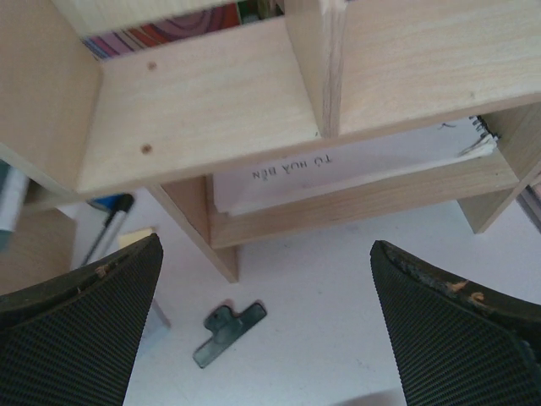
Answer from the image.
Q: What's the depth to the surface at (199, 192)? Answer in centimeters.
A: 33.0 centimeters
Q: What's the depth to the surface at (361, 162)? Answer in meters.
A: 0.340 meters
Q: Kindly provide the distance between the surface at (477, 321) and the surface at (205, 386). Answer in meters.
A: 0.384 meters
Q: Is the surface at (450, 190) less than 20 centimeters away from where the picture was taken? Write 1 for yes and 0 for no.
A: 0
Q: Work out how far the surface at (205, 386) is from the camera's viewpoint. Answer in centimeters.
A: 38.8 centimeters
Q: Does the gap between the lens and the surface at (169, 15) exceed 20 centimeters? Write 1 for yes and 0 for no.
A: 1
